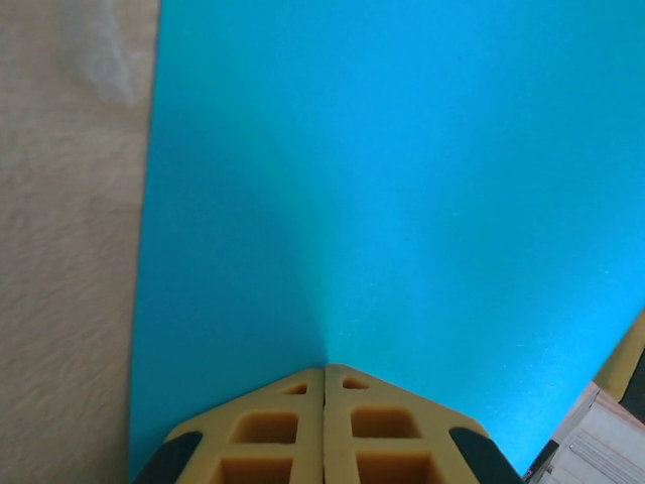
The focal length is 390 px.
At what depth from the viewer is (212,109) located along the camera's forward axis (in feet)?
0.167

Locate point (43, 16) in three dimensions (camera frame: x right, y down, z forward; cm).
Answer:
(-2.7, -2.2, 3.8)

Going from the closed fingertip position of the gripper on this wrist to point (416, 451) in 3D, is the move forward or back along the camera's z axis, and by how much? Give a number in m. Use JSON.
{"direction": "back", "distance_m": 0.036}

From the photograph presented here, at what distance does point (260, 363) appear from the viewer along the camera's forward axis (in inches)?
2.89

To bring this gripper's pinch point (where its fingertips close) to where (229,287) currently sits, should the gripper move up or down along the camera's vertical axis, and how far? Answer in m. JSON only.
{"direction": "up", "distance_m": 0.026}

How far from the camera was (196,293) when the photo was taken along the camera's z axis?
61 mm

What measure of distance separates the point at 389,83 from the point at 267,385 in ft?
0.201

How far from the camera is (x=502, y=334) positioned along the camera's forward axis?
107 mm

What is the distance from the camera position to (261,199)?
0.199 ft

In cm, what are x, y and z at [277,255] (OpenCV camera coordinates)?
(-0.7, 0.3, 6.6)

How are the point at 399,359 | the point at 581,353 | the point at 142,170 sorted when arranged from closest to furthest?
the point at 142,170
the point at 399,359
the point at 581,353

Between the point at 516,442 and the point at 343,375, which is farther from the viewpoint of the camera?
the point at 516,442

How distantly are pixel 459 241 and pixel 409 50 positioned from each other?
0.043m

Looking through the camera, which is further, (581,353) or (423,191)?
(581,353)

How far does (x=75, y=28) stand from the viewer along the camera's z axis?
3.9 cm

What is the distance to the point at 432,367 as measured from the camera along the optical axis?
0.099 m

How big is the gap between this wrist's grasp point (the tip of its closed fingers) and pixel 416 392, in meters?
0.025

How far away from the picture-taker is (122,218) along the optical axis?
5.0cm

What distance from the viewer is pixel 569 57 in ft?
0.262

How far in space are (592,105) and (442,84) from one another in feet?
0.147

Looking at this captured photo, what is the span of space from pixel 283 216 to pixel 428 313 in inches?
1.83

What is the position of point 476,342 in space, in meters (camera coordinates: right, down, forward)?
(0.041, 0.027, 0.103)

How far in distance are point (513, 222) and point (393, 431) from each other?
0.055 metres

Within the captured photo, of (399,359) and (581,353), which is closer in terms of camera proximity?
(399,359)

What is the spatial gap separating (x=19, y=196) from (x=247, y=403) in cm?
5.0

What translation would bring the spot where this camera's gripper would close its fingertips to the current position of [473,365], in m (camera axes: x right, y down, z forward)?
(0.041, 0.000, 0.012)

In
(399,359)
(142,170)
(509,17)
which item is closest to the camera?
(142,170)
